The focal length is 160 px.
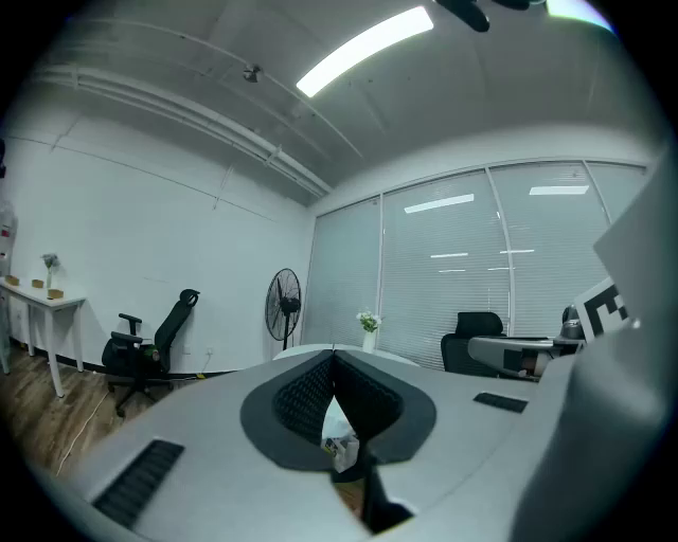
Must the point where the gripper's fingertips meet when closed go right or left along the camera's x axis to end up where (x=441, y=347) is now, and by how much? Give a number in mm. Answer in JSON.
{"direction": "right", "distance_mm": 669}

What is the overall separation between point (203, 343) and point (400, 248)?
237.9cm

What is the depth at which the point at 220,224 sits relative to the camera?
1.630 m

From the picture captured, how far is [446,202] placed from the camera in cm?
124.8

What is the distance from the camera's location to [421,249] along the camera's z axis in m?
1.351

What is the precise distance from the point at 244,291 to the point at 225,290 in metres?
0.236

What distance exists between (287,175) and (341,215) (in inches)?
37.54

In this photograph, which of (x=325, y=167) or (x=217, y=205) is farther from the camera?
(x=325, y=167)

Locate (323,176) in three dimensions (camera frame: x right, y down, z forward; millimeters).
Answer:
(-247, -1675, 2557)

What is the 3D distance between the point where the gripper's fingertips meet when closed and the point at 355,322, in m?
1.620

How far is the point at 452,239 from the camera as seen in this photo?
1.176 metres

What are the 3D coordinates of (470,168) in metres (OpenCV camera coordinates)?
(1.236, -0.956, 1.075)

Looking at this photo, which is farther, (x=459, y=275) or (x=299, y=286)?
(x=299, y=286)

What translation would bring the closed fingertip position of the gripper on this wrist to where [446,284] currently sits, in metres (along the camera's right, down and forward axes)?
(0.879, 0.051, 1.047)

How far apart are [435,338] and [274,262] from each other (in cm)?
208.7

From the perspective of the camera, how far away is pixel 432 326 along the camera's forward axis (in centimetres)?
116.1

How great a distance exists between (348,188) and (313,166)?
949 millimetres

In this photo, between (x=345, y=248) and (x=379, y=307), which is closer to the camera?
(x=379, y=307)

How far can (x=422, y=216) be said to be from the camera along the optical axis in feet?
4.551

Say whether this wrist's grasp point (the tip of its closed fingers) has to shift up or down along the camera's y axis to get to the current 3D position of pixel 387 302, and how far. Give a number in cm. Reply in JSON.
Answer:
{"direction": "down", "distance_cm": 24.0}

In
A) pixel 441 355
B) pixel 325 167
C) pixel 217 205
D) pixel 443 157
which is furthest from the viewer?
pixel 325 167

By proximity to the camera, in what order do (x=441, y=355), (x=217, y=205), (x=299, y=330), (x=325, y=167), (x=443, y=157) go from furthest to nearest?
(x=325, y=167), (x=299, y=330), (x=217, y=205), (x=443, y=157), (x=441, y=355)

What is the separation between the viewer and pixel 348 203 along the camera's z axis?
2.030 metres

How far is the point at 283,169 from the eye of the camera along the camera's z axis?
1.858 metres

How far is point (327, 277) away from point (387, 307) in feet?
2.853

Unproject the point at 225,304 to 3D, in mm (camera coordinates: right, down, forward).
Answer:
(-1329, 390, 1643)

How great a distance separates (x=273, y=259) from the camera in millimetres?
2156
